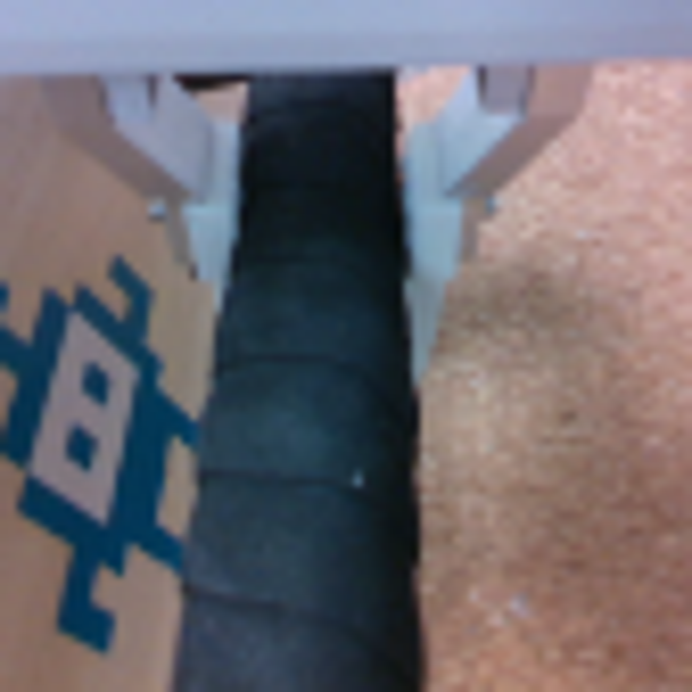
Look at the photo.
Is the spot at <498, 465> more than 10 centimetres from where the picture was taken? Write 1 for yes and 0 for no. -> 1
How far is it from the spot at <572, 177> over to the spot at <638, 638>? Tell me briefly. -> Roughly 16.2 centimetres in a straight line.
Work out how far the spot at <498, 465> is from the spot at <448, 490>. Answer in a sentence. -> They're about 1.6 centimetres apart.
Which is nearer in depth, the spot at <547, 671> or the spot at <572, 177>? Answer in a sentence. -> It looks like the spot at <547, 671> is nearer.
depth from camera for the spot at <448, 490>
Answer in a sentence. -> I'd estimate 26.0 centimetres.
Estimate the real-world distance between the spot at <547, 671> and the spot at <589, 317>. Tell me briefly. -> 11.0 centimetres or so.
